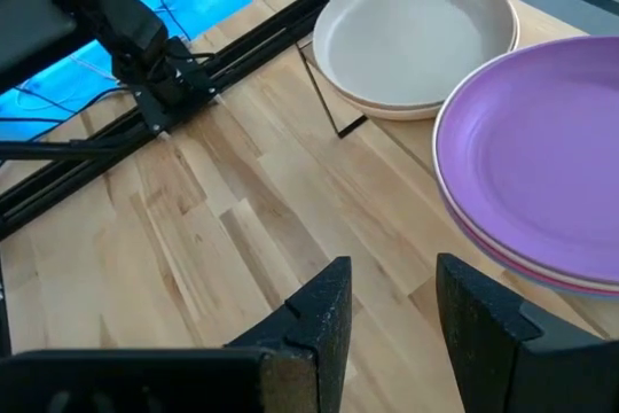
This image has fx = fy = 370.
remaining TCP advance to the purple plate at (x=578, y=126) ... 6.5 in
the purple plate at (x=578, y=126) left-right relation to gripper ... right
